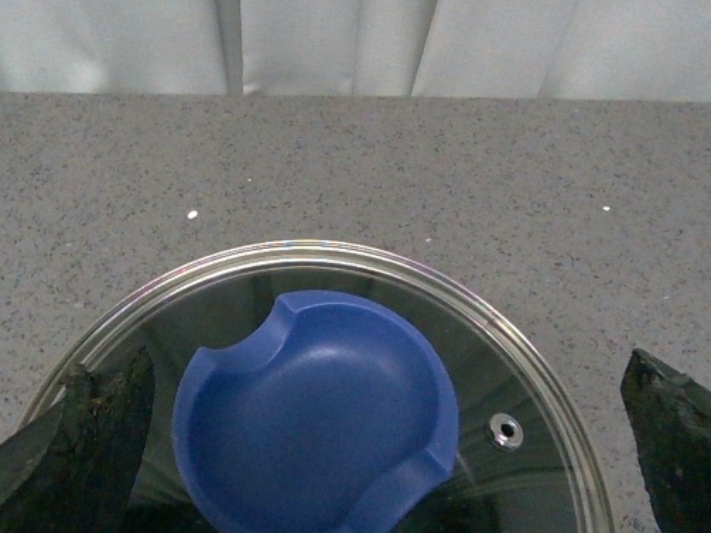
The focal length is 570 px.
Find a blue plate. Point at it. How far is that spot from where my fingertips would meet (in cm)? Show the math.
Where the fingertips would meet: at (382, 383), depth ~ 10.2 cm
Blue plate: at (315, 426), depth ~ 12.1 cm
Ahead = object depth - fingertip depth = 12.1 - 10.2 = 1.9 cm
Right of the fingertips ~ -1.3 cm
Down from the fingertips ~ 1.3 cm
Total distance = sqrt(ahead**2 + right**2 + down**2) = sqrt(1.9**2 + (-1.3)**2 + 1.3**2) = 2.6 cm
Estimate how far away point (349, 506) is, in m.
0.11
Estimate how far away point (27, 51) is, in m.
0.38
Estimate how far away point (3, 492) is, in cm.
6.5
